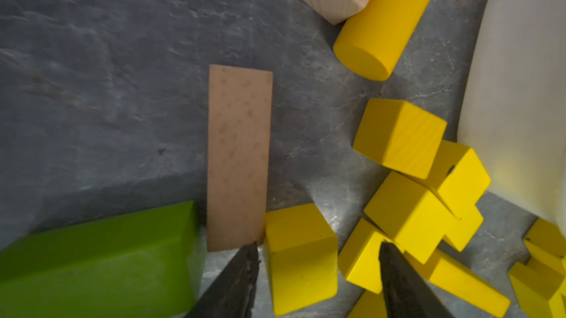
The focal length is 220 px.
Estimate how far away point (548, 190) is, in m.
0.099
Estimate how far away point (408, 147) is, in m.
0.105
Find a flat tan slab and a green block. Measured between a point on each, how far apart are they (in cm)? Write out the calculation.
Flat tan slab: at (239, 155), depth ≈ 9.4 cm
Green block: at (97, 265), depth ≈ 7.0 cm
Gap in the image plane ≈ 4.8 cm
Depth gap = 9.4 - 7.0 = 2.4 cm
Straight-line distance = √(gap in the image plane² + depth gap²) = √(4.8² + 2.4²) = 5.4 cm
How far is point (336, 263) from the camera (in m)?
0.100
